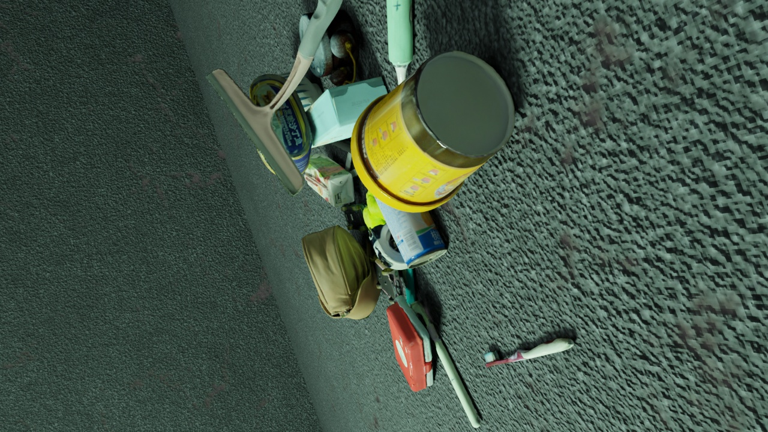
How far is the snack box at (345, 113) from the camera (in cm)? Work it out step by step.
Edges: (307, 112), (387, 92)
Actual size: about 11.1 cm
Size in the image = sqrt((387 - 307)^2 + (112 - 92)^2) = 82 px
Focal length: about 550 px
Distance from the camera = focal length * actual size / size in the image = 550 * 11.1 / 82 = 74.5 cm
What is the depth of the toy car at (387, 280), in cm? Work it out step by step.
Edges: (374, 258), (395, 301)
Actual size: about 7.2 cm
Size in the image = sqrt((395 - 374)^2 + (301 - 258)^2) = 48 px
Distance from the camera = focal length * actual size / size in the image = 550 * 7.2 / 48 = 82.5 cm
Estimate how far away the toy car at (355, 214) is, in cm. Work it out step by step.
Edges: (354, 202), (354, 229)
Actual size: about 4.4 cm
Size in the image = 229 - 202 = 27 px
Distance from the camera = focal length * actual size / size in the image = 550 * 4.4 / 27 = 89.6 cm
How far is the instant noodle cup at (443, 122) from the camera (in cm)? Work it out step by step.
Edges: (368, 191), (493, 69)
Actual size: about 15.4 cm
Size in the image = sqrt((493 - 368)^2 + (191 - 69)^2) = 175 px
Distance from the camera = focal length * actual size / size in the image = 550 * 15.4 / 175 = 48.4 cm
